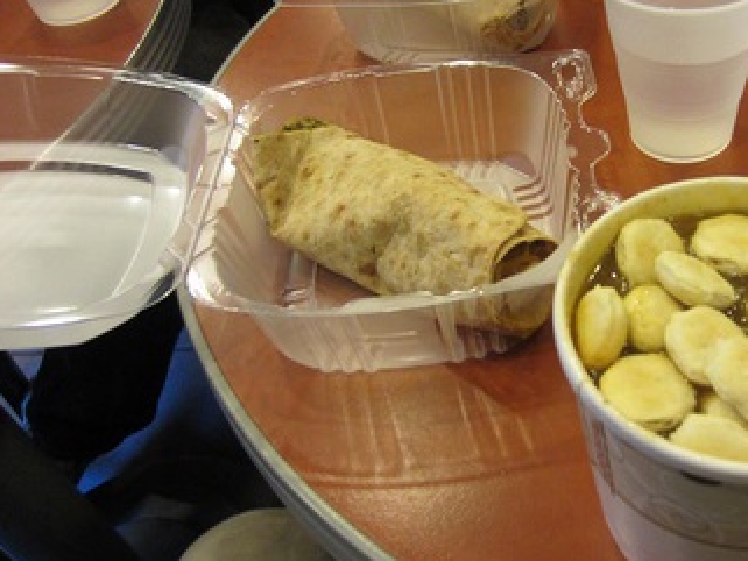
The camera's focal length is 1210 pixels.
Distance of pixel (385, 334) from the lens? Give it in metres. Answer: About 0.434 m from the camera.
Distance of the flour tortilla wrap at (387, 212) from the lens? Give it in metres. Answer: About 0.472 m from the camera.
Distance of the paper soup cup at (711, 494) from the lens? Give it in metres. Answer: About 0.321 m from the camera.
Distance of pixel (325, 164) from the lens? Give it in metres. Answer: About 0.496 m from the camera.
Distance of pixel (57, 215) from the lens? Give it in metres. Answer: About 0.518 m from the camera.
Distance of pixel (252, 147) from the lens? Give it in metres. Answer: About 0.504 m from the camera.
